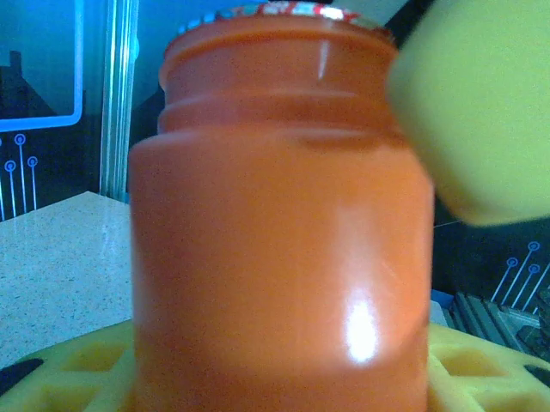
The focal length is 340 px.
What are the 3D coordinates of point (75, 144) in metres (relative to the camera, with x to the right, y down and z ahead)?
(-0.367, -0.112, 0.610)

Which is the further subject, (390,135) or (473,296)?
(473,296)

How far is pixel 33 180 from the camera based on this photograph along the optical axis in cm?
54.9

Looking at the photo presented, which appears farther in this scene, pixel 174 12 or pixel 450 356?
pixel 174 12

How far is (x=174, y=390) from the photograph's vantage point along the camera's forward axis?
0.05m

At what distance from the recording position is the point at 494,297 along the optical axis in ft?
1.99

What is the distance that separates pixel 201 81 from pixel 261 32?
12mm

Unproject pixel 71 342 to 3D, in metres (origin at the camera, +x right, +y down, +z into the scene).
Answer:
(-0.041, 0.028, 0.067)

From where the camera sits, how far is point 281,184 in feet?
0.14

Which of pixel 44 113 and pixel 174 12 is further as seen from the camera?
pixel 174 12

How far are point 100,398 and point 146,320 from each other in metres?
0.01

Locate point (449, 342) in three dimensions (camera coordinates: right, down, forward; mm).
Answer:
(35, 28, 67)

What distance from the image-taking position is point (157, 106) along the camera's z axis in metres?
0.65

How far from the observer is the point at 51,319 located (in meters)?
0.36

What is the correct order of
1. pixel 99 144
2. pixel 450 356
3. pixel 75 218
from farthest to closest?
pixel 99 144 > pixel 75 218 > pixel 450 356

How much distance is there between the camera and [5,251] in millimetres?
451

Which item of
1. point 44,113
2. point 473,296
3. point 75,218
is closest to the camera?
point 44,113

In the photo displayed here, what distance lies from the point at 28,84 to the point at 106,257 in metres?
0.28

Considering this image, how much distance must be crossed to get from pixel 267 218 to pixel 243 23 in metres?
0.03

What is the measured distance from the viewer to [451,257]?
23.77 inches

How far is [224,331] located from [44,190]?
0.66 m

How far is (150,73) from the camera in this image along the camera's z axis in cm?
63.6
